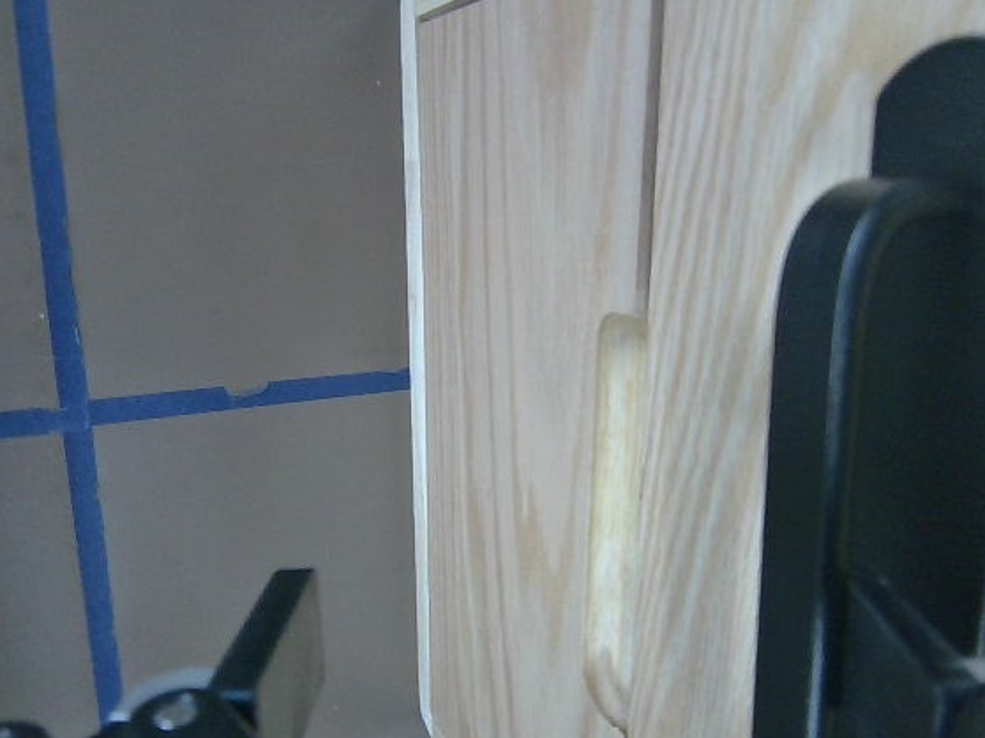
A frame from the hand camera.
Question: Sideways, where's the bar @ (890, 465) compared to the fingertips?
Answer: 5.5 centimetres to the right

